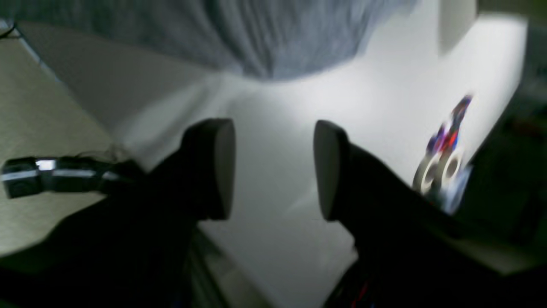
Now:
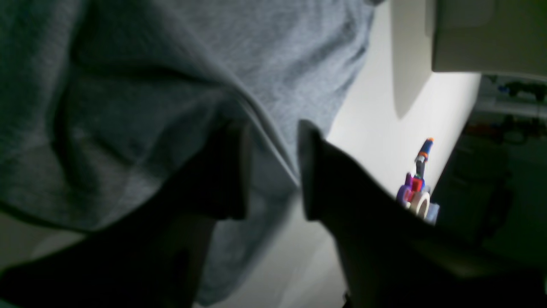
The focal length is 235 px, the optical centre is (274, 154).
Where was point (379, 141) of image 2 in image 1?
[419, 70]
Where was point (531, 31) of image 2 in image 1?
out of view
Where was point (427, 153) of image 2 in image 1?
[465, 110]
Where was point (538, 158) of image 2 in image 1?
out of view
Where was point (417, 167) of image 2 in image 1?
[454, 120]
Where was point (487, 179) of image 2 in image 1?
[533, 184]
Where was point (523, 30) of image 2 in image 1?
out of view
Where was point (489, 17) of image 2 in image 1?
out of view
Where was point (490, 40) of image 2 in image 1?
out of view
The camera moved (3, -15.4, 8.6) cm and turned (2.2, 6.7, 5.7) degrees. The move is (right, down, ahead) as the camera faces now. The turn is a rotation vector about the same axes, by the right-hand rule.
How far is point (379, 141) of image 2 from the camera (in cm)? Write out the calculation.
Match in image 1: (419, 70)
Lens distortion: small
Without the rotation = (419, 70) rotated by (-2.2, -6.7, -5.7) degrees = (374, 73)
Parallax in y = 73 - 141 = -68 px
Pixels from centre = 73 - 154 = -81 px
Depth = (focal length * move down - pixels from centre * move ahead) / parallax = (235 * (-15.4) - (-81) * 8.6) / (-68) = (-3619 - (-696.6)) / (-68) = -2922.4 / (-68) = 43.0 cm
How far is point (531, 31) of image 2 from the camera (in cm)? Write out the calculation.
Match in image 1: out of view, so can't triangulate
Depth ≈ 41.9 cm
